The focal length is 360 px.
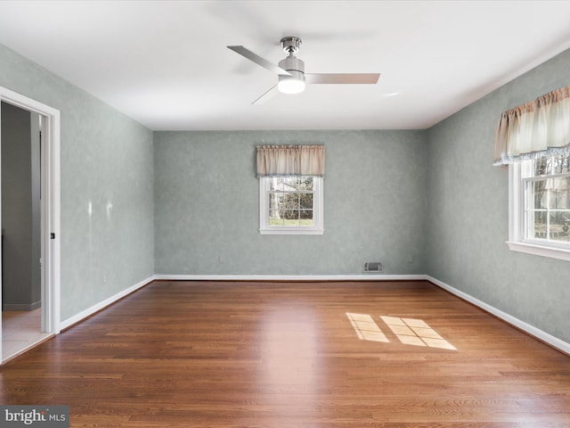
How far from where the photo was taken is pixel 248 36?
2689 mm

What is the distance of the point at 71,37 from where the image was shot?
2.71 meters

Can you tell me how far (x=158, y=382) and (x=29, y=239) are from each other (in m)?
2.94

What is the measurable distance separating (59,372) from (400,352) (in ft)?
8.71

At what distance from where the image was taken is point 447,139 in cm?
518

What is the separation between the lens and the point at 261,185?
5.95 meters

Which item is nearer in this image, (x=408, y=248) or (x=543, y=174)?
(x=543, y=174)

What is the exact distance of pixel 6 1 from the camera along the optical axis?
2.23m

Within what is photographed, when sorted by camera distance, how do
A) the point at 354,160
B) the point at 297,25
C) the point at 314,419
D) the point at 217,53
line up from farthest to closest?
the point at 354,160 > the point at 217,53 > the point at 297,25 > the point at 314,419

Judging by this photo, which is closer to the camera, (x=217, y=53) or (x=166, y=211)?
(x=217, y=53)

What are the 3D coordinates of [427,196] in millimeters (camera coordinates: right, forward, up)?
(2385, 5969, 292)

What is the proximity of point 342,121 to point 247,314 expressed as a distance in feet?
10.3

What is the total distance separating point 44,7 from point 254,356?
2.89m

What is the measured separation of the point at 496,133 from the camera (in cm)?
380

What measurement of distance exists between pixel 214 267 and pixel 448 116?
4318 millimetres

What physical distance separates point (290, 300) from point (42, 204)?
2.98 m

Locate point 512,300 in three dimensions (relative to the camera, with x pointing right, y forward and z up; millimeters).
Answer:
(2362, 3689, -901)

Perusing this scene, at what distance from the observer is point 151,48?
2906 mm

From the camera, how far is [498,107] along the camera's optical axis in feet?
12.7

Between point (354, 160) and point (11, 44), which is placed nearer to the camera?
point (11, 44)

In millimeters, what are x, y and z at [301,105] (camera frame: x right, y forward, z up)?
(210, 4523, 1377)

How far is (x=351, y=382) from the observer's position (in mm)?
2465

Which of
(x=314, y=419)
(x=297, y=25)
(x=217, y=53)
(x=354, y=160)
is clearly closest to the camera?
(x=314, y=419)
